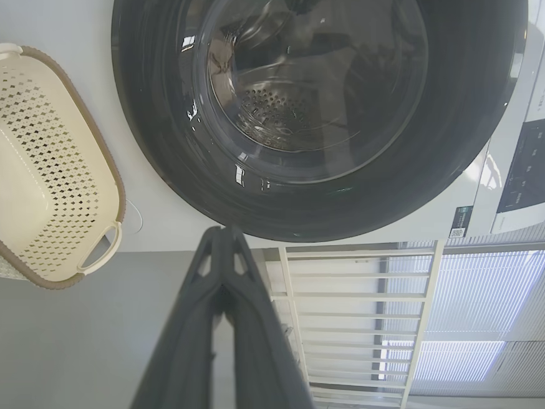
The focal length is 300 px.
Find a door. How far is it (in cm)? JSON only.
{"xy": [157, 119], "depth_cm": 40.1}
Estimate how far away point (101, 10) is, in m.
0.370
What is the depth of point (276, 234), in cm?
47.2
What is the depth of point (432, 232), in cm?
47.7
